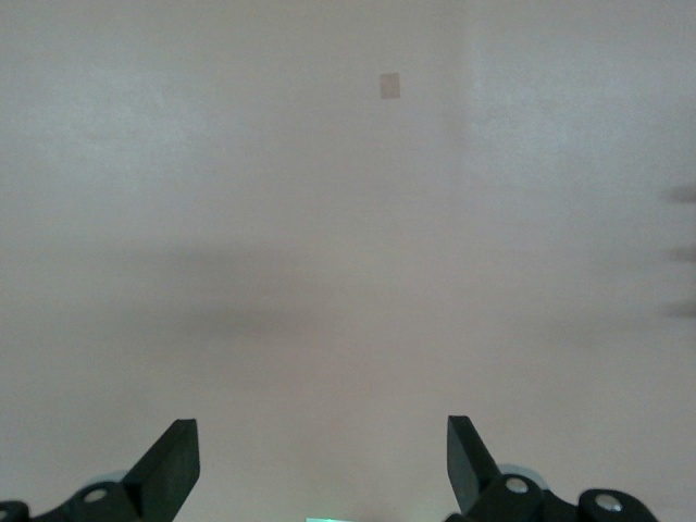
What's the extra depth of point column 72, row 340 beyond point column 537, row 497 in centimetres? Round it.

51

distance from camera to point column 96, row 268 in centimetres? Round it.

59

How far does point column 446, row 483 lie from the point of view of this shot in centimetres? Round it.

63

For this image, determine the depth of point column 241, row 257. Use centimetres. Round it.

58

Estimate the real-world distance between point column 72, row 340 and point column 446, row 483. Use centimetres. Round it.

59

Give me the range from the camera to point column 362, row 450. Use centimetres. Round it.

63

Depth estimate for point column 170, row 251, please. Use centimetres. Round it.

58

